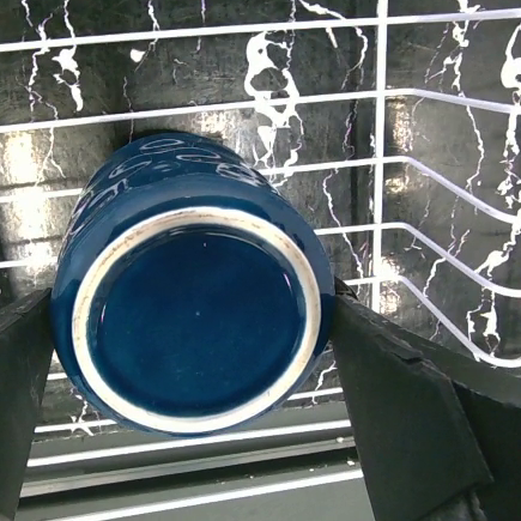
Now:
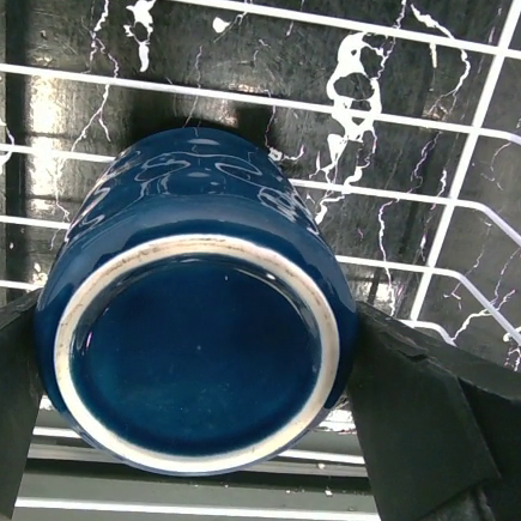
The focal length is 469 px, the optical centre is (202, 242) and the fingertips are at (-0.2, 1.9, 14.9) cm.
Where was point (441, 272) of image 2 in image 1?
[389, 226]
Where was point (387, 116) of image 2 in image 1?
[305, 98]
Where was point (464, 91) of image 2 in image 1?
[368, 62]
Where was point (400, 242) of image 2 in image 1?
[350, 208]
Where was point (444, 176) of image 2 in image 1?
[373, 140]
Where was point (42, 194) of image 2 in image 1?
[16, 239]
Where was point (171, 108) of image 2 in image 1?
[112, 136]
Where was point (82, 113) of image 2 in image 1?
[34, 158]
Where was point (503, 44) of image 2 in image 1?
[382, 14]
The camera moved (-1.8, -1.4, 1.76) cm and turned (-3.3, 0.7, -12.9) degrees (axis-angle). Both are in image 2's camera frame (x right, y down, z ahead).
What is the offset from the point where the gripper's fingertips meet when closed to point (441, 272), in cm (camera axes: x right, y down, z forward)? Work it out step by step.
In image 1: (389, 226)
Lens distortion: small
Corrected for the turn = (389, 226) rotated by (3.3, -0.7, 12.9) degrees = (385, 241)
Disparity in x = 385 - 441 = -56 px
Pixels from centre = 385 - 202 = 183 px
Depth = (focal length * move right - pixels from centre * move ahead) / disparity = (469 * (-1.8) - 183 * 1.76) / (-56) = (-844.2 - 322.08) / (-56) = -1166.28 / (-56) = 20.8 cm
Right of the camera = (x - centre x) * depth / focal length = (441 - 202) * 20.8 / 469 = 10.6 cm
Down from the camera = (y - centre y) * depth / focal length = (272 - 242) * 20.8 / 469 = 1.3 cm
From the fingertips = (right, down, depth) - fingertips = (10.6, 1.3, 20.8) - (-0.2, 1.9, 14.9) = (10.8, -0.6, 5.9) cm
Between the fingers? no
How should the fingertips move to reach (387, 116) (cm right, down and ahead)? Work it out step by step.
In image 1: (305, 98)
Lens distortion: small
Corrected for the turn = (305, 98) rotated by (3.3, -0.7, 12.9) degrees = (334, 95)
Disparity in x = 334 - 387 = -53 px
Pixels from centre = 334 - 202 = 132 px
Depth = (focal length * move right - pixels from centre * move ahead) / disparity = (469 * (-1.8) - 132 * 1.76) / (-53) = (-844.2 - 232.32) / (-53) = -1076.52 / (-53) = 20.3 cm
Right of the camera = (x - centre x) * depth / focal length = (387 - 202) * 20.3 / 469 = 8.0 cm
Down from the camera = (y - centre y) * depth / focal length = (116 - 242) * 20.3 / 469 = -5.5 cm
From the fingertips = (right, down, depth) - fingertips = (8.0, -5.5, 20.3) - (-0.2, 1.9, 14.9) = (8.2, -7.4, 5.4) cm
Between the fingers? no
